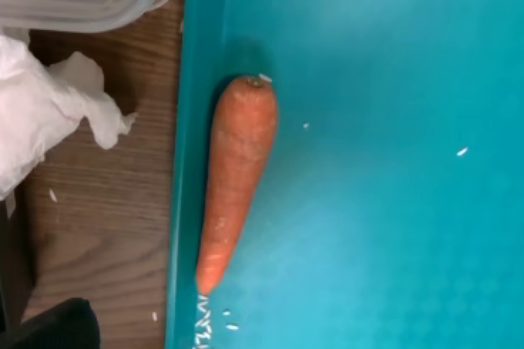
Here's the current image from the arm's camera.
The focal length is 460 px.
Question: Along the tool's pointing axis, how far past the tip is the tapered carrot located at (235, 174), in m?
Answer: 0.125 m

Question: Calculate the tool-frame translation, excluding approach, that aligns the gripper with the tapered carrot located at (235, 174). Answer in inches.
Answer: left: 1.5 in, down: 1.2 in

